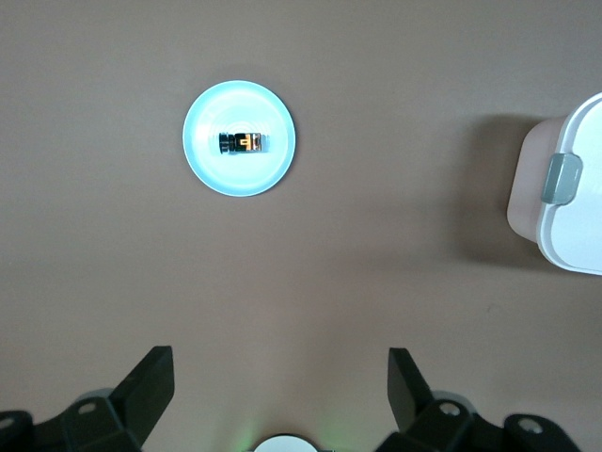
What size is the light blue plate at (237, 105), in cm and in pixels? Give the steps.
True size ≈ 18.5 cm
Edge pixels: (238, 81), (238, 196)
Size in the image = 196 - 81 = 115 px
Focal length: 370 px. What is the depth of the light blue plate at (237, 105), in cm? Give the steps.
Depth = focal length · true size / size in the image = 370 · 18.5 / 115 = 59.5 cm
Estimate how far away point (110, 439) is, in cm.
8.6
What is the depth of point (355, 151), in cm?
61.4
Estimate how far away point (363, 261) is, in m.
0.65
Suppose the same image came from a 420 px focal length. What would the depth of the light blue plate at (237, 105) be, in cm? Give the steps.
Depth = focal length · true size / size in the image = 420 · 18.5 / 115 = 67.6 cm
